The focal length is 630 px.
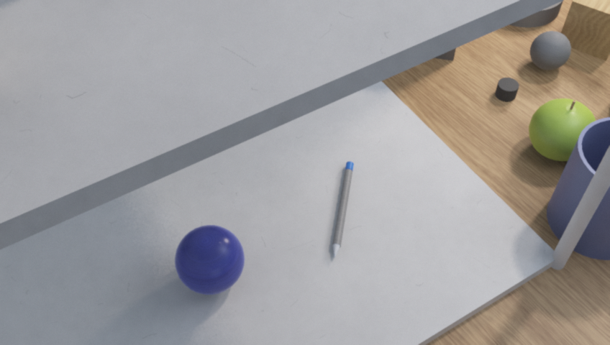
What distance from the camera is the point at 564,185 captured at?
0.542m

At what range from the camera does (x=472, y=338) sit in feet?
1.674

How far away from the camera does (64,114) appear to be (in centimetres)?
21.6

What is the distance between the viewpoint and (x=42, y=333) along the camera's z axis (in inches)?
20.04

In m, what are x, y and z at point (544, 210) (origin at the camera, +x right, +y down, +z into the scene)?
(0.224, 0.036, 0.589)

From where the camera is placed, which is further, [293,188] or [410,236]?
[293,188]

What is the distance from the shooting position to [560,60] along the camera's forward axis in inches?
27.04

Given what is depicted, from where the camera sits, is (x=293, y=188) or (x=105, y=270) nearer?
(x=105, y=270)

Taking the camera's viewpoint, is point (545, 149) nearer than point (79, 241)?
No

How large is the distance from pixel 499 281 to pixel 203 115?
1.277 feet

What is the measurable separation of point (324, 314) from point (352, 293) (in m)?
0.030

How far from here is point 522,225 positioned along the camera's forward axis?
0.566 metres

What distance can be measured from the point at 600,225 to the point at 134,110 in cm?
43.5

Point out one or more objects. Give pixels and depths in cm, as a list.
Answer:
- ball [209,259]: 48.9 cm
- pen [342,207]: 57.4 cm
- cap [506,89]: 67.2 cm

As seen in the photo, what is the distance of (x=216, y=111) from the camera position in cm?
21.6

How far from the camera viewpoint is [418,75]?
71.3 centimetres

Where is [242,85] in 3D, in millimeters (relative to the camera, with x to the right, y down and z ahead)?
(-22, -31, 224)

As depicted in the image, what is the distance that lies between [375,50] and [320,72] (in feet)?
0.078
